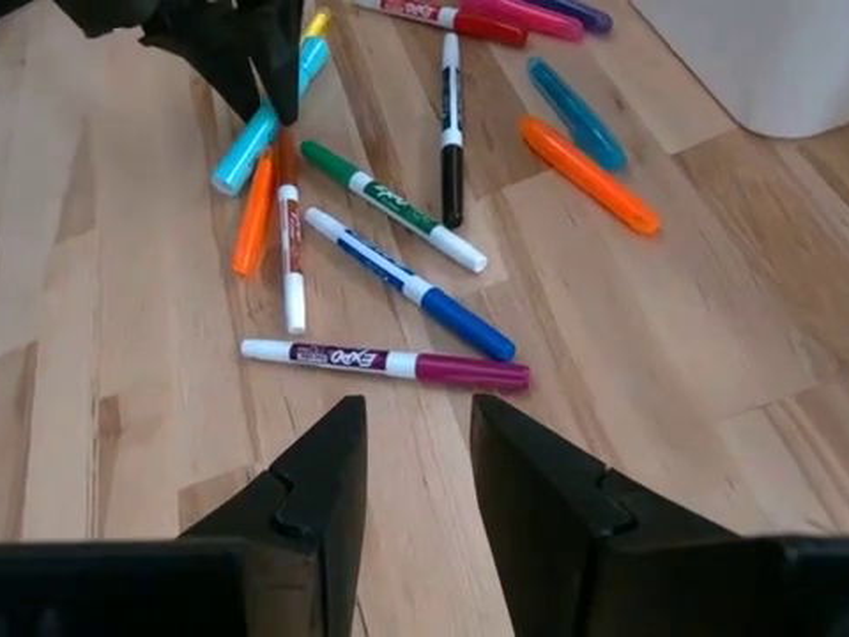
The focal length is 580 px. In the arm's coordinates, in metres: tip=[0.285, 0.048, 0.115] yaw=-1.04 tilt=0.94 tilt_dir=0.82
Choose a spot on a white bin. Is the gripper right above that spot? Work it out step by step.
White bin: pixel (796, 61)
Spot straight below the gripper: (522, 532)
Error right in the picture ≈ 0.127 m
Error up in the picture ≈ 0.149 m
Picture right, in the arm's axes = (cos(yaw), sin(yaw)) = (cos(-1.04), sin(-1.04)) = (0.506, -0.862)
Picture up, in the arm's axes = (-sin(yaw), cos(yaw)) = (0.862, 0.506)
Move = error right × picture right + error up × picture up = 0.127 × (0.506, -0.862) + 0.149 × (0.862, 0.506) = (0.193, -0.034) m
Goal = tip + move = (0.285, 0.048) + (0.193, -0.034) = (0.478, 0.014) m
Length of the move = √(0.193² + (-0.034)²) = 0.196 m
Lined up (within 0.02 m)? 0.196 ≥ 0.02, so no
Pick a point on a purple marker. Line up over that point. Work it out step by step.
Purple marker: pixel (432, 368)
Spot straight below the gripper: (522, 532)
Error right in the picture ≈ -0.027 m
Error up in the picture ≈ 0.065 m
Picture right, in the arm's axes = (cos(yaw), sin(yaw)) = (cos(-1.04), sin(-1.04)) = (0.506, -0.862)
Picture up, in the arm's axes = (-sin(yaw), cos(yaw)) = (0.862, 0.506)
Move = error right × picture right + error up × picture up = -0.027 × (0.506, -0.862) + 0.065 × (0.862, 0.506) = (0.042, 0.056) m
Goal = tip + move = (0.285, 0.048) + (0.042, 0.056) = (0.327, 0.104) m
Length of the move = √(0.042² + 0.056²) = 0.070 m
Lined up to begin with (within 0.02 m)? 0.070 ≥ 0.02, so no
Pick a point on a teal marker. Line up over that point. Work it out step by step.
Teal marker: pixel (321, 158)
Spot straight below the gripper: (522, 532)
Error right in the picture ≈ -0.081 m
Error up in the picture ≈ 0.200 m
Picture right, in the arm's axes = (cos(yaw), sin(yaw)) = (cos(-1.04), sin(-1.04)) = (0.506, -0.862)
Picture up, in the arm's axes = (-sin(yaw), cos(yaw)) = (0.862, 0.506)
Move = error right × picture right + error up × picture up = -0.081 × (0.506, -0.862) + 0.200 × (0.862, 0.506) = (0.131, 0.171) m
Goal = tip + move = (0.285, 0.048) + (0.131, 0.171) = (0.416, 0.219) m
Length of the move = √(0.131² + 0.171²) = 0.215 m
Lined up to begin with (within 0.02 m)? 0.215 ≥ 0.02, so no
